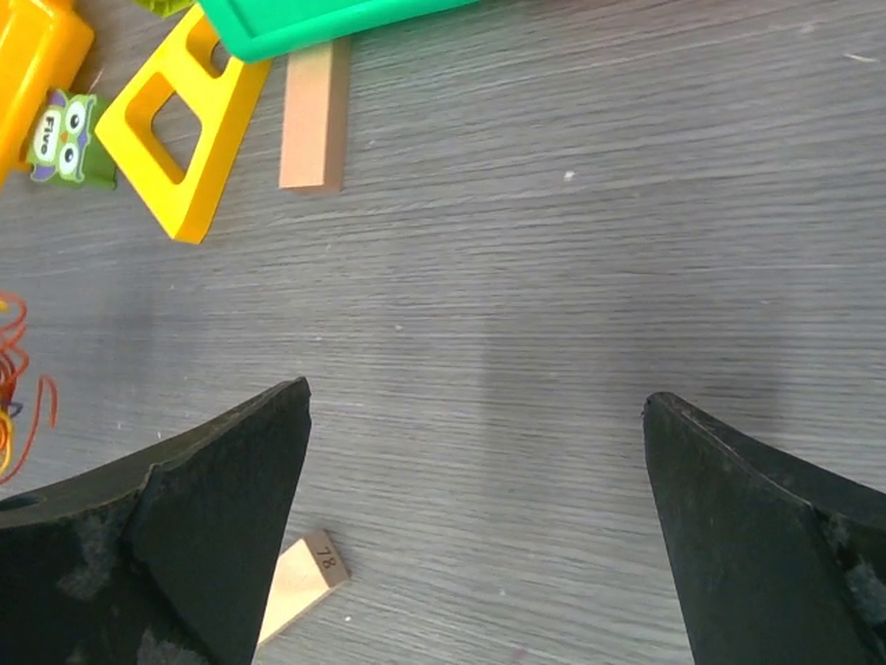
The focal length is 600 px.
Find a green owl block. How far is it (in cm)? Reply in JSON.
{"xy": [68, 155], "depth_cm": 33.0}
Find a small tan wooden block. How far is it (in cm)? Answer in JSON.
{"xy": [320, 63], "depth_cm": 25.8}
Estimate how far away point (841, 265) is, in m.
0.180
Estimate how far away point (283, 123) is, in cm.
28.4
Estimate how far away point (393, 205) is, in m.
0.254
